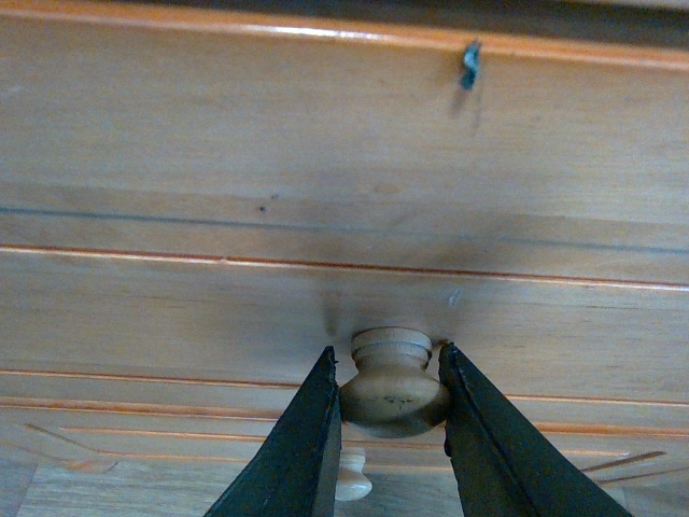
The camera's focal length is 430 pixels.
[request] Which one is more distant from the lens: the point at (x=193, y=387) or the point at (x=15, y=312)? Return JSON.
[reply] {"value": "point at (x=193, y=387)"}
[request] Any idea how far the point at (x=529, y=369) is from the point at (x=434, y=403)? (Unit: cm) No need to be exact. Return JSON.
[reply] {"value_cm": 4}
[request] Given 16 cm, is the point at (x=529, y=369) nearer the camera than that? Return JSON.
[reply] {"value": true}
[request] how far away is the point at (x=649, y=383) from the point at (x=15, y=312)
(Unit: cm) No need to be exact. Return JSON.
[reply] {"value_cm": 15}
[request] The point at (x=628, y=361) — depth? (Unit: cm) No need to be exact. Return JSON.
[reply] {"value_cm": 10}
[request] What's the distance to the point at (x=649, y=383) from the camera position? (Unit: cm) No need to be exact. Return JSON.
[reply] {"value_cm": 11}
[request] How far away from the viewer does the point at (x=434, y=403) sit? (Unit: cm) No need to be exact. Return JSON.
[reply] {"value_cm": 8}
